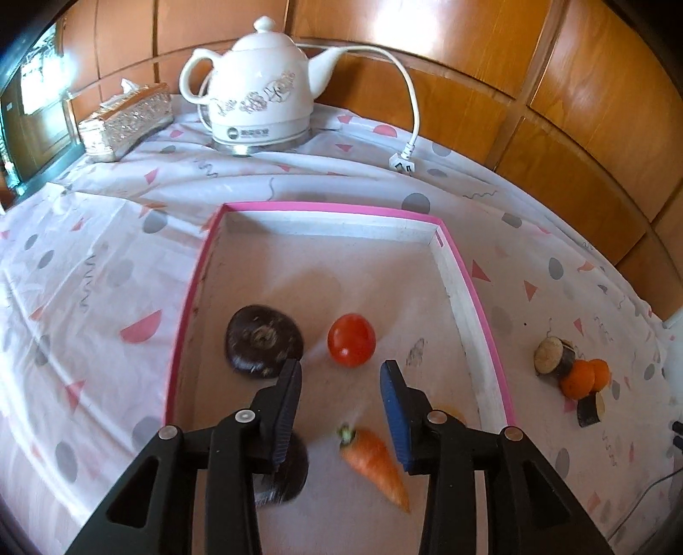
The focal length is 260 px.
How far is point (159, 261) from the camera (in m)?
0.183
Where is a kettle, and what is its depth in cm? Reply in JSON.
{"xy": [264, 87], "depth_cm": 22.5}
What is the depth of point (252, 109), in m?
0.243
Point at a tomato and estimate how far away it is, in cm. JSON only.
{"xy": [352, 342], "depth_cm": 13.3}
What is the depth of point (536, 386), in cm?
17.4
